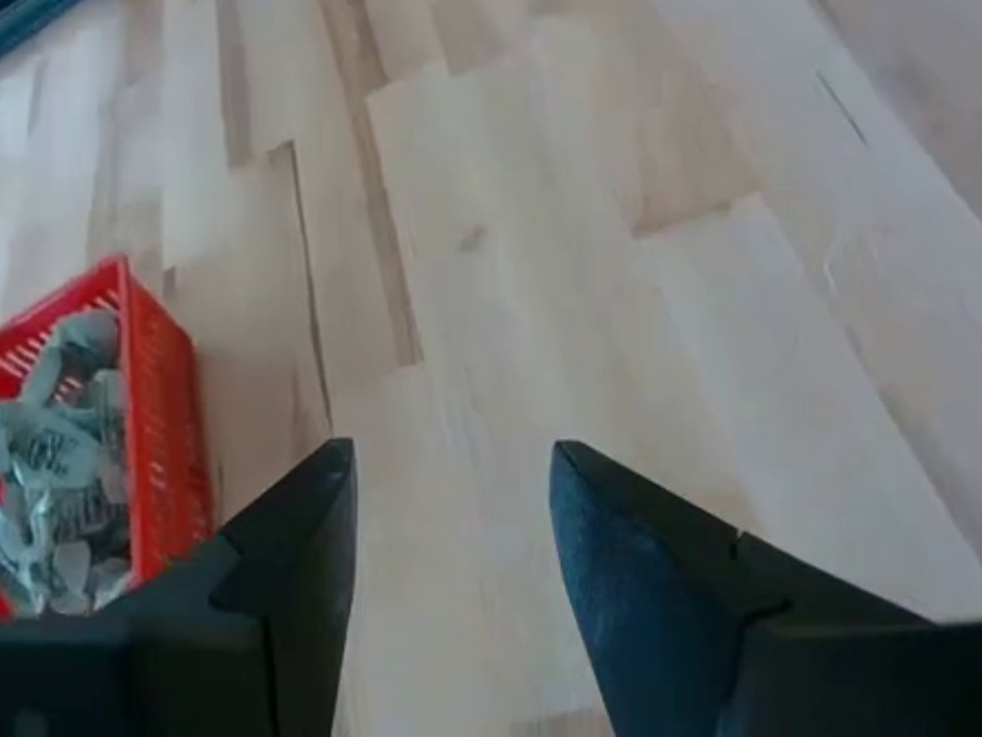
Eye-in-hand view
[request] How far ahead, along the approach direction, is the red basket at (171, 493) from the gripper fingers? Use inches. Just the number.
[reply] 5.2
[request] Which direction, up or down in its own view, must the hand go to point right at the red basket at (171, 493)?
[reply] down
